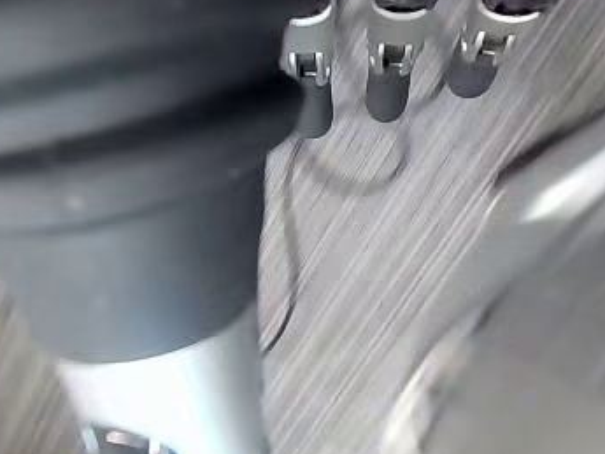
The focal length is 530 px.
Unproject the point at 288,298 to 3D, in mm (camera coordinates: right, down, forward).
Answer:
(-16, 84, 627)

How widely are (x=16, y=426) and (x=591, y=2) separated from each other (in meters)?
0.91

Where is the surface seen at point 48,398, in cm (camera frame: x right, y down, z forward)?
(-36.5, 24.7, 76.9)

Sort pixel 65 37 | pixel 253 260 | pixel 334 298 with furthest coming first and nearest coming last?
pixel 334 298 > pixel 253 260 > pixel 65 37

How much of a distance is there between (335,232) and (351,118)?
126 mm

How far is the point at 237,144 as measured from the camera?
5.7cm

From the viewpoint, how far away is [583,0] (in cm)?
48.5

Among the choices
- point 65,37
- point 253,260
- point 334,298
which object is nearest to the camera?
point 65,37

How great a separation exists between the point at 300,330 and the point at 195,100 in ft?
1.95

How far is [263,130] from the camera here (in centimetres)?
6.0

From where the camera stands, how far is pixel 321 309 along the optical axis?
0.62 m

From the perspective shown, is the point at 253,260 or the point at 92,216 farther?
the point at 253,260

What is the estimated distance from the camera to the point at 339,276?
0.60m

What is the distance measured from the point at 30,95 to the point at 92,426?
0.140ft

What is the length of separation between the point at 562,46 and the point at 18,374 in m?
0.81

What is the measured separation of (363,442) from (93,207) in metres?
0.65

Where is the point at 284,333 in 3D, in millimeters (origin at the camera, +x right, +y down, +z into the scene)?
(-21, 128, 639)

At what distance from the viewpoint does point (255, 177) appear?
65 mm

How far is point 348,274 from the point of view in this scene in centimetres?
60.0

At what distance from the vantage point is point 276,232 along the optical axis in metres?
0.61

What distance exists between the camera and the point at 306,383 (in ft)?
2.11
